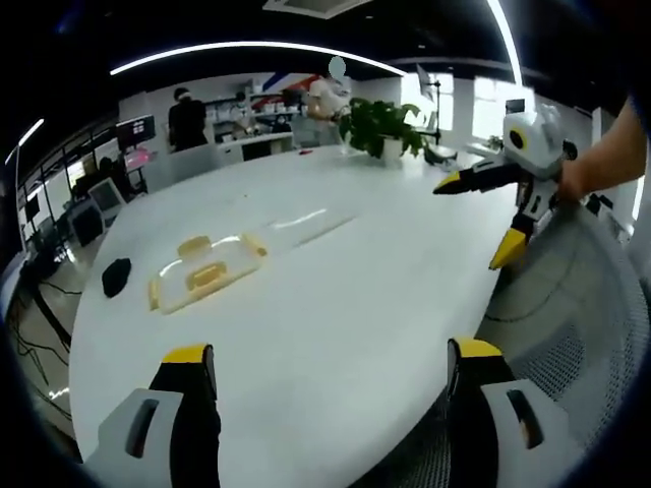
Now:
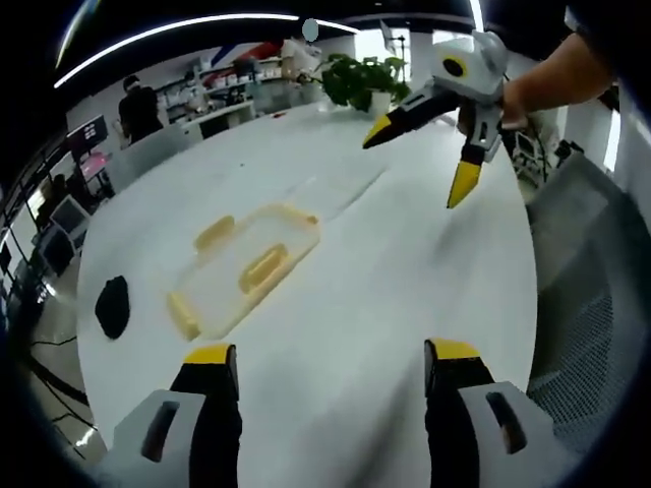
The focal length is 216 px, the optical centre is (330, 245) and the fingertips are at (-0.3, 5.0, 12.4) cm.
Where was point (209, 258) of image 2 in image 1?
[182, 262]
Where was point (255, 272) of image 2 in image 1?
[199, 277]
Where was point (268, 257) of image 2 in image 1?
[209, 269]
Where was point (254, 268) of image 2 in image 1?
[199, 274]
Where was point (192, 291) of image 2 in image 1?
[163, 280]
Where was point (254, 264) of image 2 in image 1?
[199, 271]
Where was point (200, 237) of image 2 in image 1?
[181, 246]
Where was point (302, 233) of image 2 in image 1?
[249, 259]
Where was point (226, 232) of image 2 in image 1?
[200, 247]
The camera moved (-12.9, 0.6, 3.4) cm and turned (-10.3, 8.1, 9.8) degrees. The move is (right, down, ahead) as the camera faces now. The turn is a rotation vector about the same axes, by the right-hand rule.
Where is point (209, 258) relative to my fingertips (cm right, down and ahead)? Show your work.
Match in image 1: (182, 262)
Lens distortion: too large to triangulate
Depth: about 23.9 cm
Right of the camera: about -15.2 cm
Down from the camera: about 1.7 cm
Offset = (right, down, depth) - fingertips = (-15.2, 1.7, 23.9) - (-0.3, 5.0, 12.4) = (-14.9, -3.3, 11.5) cm
Would closing now pinch that exact spot? no
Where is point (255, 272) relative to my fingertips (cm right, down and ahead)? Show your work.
Match in image 1: (199, 277)
Lens distortion: too large to triangulate
Depth: about 18.3 cm
Right of the camera: about -6.7 cm
Down from the camera: about 2.5 cm
Offset = (right, down, depth) - fingertips = (-6.7, 2.5, 18.3) - (-0.3, 5.0, 12.4) = (-6.4, -2.5, 5.9) cm
Would closing now pinch that exact spot? no
